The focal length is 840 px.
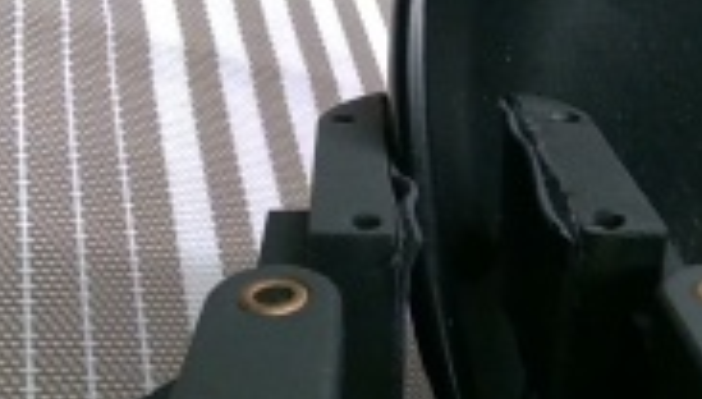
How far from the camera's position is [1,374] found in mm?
175

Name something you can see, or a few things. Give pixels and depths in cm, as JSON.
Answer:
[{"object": "black plate", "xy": [692, 47], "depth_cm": 19.4}]

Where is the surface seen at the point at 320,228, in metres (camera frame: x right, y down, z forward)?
(-0.003, 0.003, 0.079)

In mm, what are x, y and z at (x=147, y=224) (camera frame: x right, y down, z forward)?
(-51, 6, 215)

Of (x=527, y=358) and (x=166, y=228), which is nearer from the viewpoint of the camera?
(x=527, y=358)

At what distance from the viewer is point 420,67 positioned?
0.10m

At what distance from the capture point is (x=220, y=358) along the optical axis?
0.07m

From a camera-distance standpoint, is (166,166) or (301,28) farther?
(301,28)

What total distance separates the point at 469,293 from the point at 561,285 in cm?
2.2

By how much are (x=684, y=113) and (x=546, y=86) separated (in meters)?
0.04

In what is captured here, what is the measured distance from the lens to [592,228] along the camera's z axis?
3.00 inches

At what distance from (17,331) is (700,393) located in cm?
15.4

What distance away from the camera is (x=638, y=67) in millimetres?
184

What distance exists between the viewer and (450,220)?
0.347 feet

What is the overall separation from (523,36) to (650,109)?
0.04 metres

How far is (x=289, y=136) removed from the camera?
0.854ft

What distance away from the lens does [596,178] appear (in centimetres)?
8.5

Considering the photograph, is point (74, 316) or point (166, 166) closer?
point (74, 316)
